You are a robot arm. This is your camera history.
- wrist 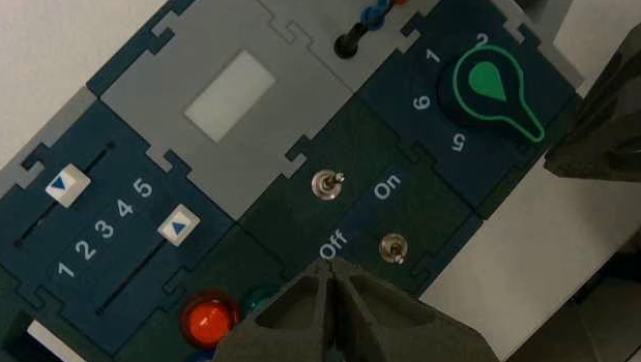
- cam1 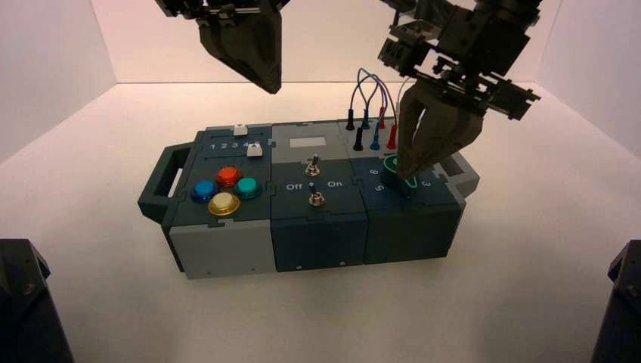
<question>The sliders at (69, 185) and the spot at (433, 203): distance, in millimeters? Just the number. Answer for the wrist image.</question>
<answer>197</answer>
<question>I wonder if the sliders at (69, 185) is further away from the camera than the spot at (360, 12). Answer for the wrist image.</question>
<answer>no</answer>
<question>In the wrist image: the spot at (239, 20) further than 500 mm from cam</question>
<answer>no</answer>
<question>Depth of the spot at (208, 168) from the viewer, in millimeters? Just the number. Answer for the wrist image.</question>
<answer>244</answer>
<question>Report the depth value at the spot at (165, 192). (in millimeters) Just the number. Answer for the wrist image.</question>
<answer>239</answer>
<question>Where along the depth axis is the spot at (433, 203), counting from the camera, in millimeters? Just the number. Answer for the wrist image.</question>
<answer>265</answer>
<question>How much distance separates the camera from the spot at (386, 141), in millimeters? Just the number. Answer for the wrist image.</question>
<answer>261</answer>
